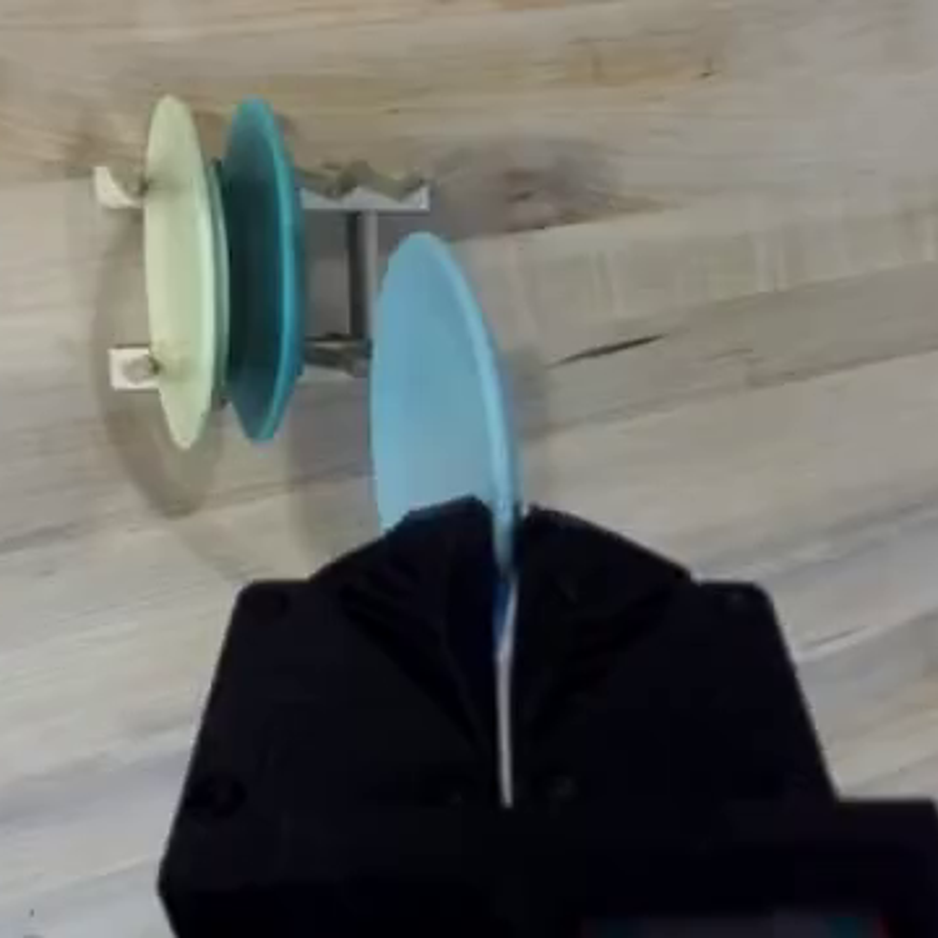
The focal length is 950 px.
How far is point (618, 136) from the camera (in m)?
0.422
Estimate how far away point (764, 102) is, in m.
0.441
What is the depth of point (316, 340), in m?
0.392
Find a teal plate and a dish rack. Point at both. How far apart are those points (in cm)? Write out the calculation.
Teal plate: pixel (267, 264), depth ≈ 28.5 cm
Dish rack: pixel (347, 264), depth ≈ 39.5 cm
Gap in the image plane ≈ 2.3 cm
Depth gap = 39.5 - 28.5 = 11.0 cm
Straight-line distance = sqrt(gap in the image plane^2 + depth gap^2) = sqrt(2.3^2 + 11.0^2) = 11.2 cm
